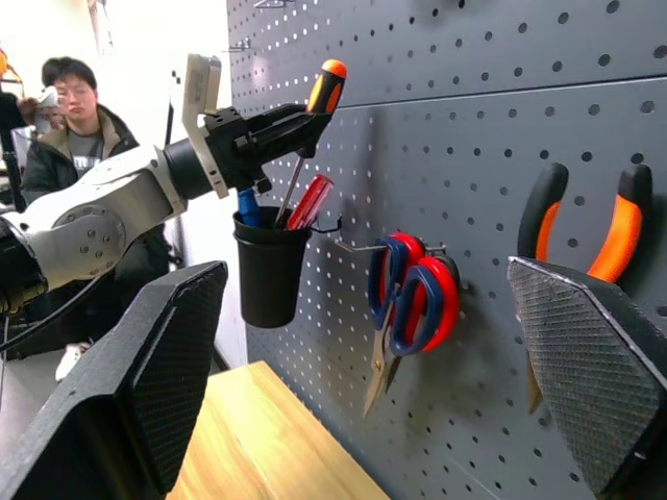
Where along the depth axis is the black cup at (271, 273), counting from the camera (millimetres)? That's 426 mm.
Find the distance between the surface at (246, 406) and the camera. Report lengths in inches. That's 22.4 in.
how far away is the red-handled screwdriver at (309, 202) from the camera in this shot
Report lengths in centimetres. Approximately 41.6 cm.
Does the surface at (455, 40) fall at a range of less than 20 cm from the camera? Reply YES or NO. NO.
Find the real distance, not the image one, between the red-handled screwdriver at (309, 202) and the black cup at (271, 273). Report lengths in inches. It's about 3.2 in.
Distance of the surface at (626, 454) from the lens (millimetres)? 65 mm from the camera.
